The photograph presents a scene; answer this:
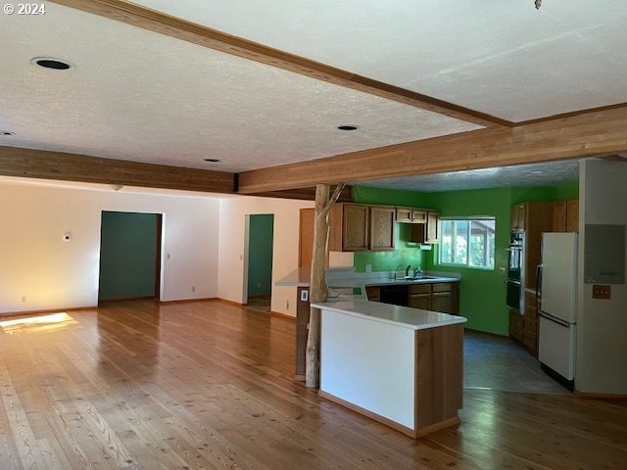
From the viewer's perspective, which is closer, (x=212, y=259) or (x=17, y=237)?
(x=17, y=237)

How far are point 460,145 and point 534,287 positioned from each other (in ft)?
12.5

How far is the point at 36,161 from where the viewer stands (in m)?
4.50

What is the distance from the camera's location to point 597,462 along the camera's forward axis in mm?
3230

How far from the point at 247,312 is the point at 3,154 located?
17.9 feet

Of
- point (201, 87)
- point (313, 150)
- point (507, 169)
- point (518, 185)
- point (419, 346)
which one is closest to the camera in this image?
point (201, 87)

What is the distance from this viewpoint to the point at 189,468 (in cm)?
304

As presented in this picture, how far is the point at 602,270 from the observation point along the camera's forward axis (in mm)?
4637

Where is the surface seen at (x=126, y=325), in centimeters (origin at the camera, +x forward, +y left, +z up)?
(759, 311, -151)

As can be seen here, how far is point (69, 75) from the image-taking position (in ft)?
7.78

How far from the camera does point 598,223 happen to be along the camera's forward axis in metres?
4.64

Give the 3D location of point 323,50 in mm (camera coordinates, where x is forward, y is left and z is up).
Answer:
(1910, -43, 775)

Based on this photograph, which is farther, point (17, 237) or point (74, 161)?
point (17, 237)

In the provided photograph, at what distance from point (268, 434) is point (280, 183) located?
2732mm

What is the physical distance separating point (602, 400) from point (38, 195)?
29.8ft

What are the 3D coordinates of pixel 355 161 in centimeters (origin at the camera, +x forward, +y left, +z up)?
(437, -40, 71)

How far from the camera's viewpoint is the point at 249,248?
421 inches

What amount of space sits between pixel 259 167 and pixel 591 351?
409cm

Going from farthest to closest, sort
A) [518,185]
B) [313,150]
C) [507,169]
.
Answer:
[518,185], [507,169], [313,150]

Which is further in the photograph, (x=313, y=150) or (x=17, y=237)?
(x=17, y=237)

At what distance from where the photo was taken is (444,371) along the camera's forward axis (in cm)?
381

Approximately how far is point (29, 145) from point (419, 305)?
5.59 meters

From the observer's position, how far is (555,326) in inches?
200
